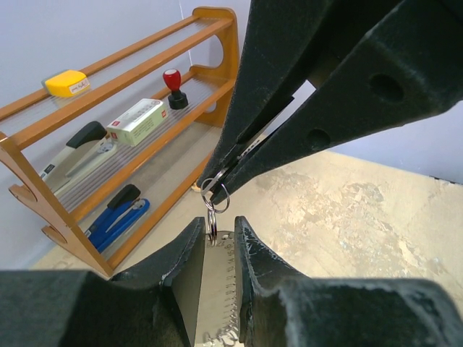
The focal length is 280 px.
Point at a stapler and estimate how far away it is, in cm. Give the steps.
Position in the image: (90, 147)
Endpoints: (66, 144), (89, 173)
Size in the image = √((89 - 66)² + (173 - 144)²) = 37 px
Physical size ≈ 5.7 cm
Depth = focal length · physical size / size in the image = 280 · 5.7 / 37 = 43.1 cm
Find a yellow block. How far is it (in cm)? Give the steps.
Position in the image: (68, 83)
Endpoints: (49, 93), (85, 75)
Size in the image = √((85 - 49)² + (93 - 75)²) = 40 px
Physical size ≈ 5.5 cm
Depth = focal length · physical size / size in the image = 280 · 5.5 / 40 = 38.5 cm
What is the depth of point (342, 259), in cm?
48.4
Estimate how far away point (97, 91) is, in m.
0.380
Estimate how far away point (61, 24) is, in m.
0.491
